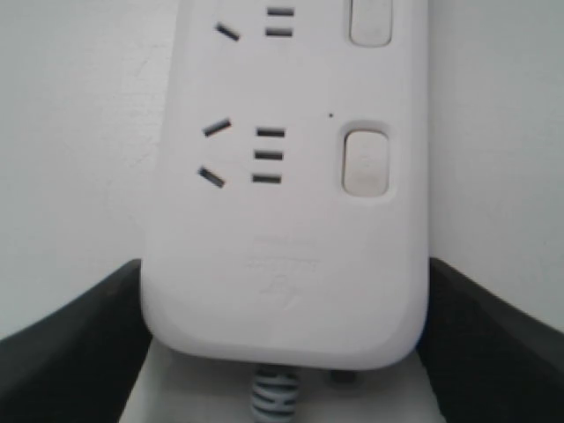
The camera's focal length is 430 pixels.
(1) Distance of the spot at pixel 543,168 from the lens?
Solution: ~14.0 cm.
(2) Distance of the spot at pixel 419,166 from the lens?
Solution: ~11.0 cm.
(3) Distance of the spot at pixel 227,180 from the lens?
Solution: ~10.7 cm.
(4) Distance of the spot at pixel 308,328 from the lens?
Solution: ~9.9 cm.
